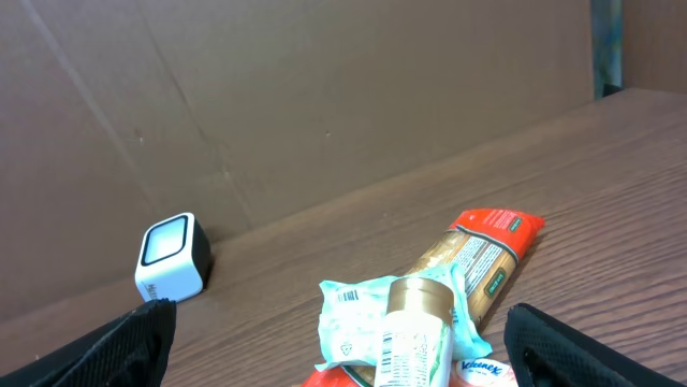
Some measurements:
distance from fingertips to the packet at (x=354, y=306)	204mm.
